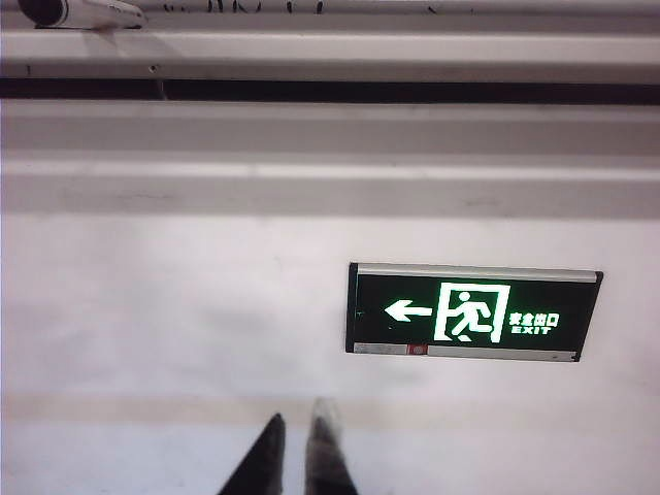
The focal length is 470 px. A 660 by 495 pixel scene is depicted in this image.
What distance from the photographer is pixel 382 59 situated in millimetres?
236

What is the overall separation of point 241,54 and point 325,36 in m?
0.042

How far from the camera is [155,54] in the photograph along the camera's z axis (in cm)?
23.5

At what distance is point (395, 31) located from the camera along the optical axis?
234mm

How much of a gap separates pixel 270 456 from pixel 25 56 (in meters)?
0.250

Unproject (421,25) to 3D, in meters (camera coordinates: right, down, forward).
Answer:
(0.044, -0.115, 0.245)

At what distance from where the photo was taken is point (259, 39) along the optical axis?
9.10 inches

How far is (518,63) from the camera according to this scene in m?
0.234

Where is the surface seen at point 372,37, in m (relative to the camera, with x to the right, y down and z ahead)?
(0.018, -0.103, 0.231)

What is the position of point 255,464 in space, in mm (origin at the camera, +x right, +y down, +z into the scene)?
(-15, 39, 85)

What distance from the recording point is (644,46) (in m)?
0.225

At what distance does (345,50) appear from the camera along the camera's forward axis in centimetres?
23.2

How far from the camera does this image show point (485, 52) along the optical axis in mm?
231

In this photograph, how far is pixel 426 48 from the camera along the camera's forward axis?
231mm
